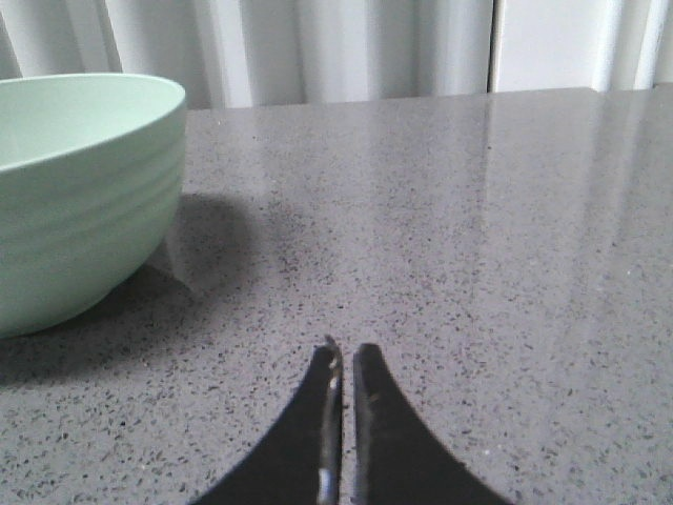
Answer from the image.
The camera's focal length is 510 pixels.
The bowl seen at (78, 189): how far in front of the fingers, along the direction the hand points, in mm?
96 mm
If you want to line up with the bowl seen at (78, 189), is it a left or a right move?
left
